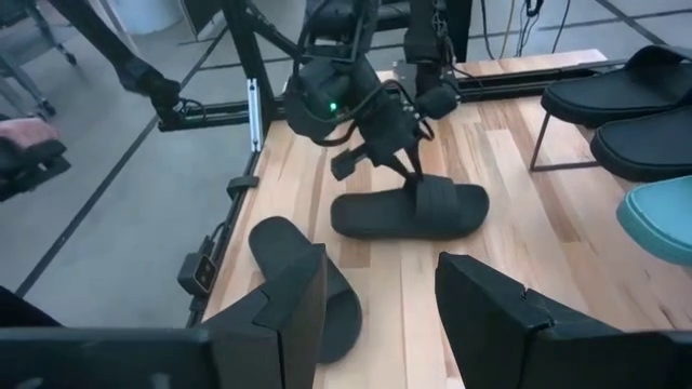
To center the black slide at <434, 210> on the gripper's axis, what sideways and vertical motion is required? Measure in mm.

right: 111 millimetres, down: 139 millimetres

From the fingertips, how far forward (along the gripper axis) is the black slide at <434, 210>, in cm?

36.4 centimetres

